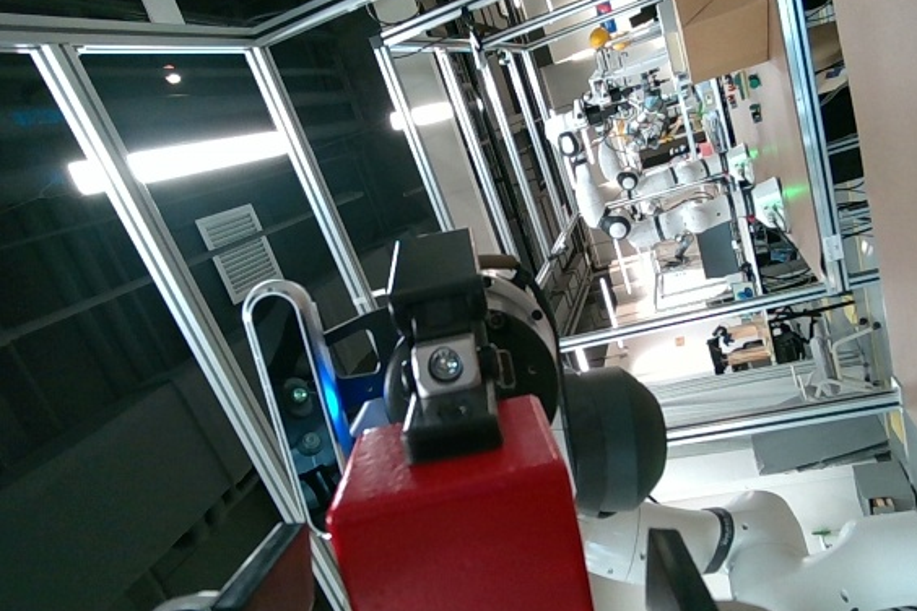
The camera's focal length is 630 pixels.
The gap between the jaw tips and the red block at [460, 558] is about 1.1 inches.
